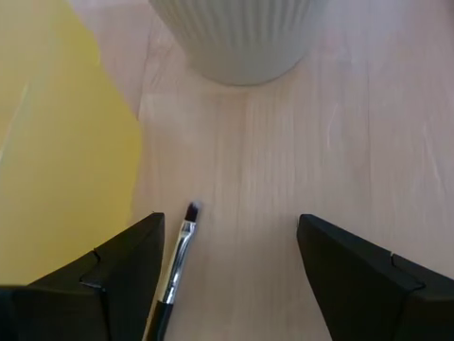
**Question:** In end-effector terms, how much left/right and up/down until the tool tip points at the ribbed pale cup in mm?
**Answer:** Jog 3 mm right and 63 mm up.

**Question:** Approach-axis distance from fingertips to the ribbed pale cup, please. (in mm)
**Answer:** 17 mm from the fingertips.

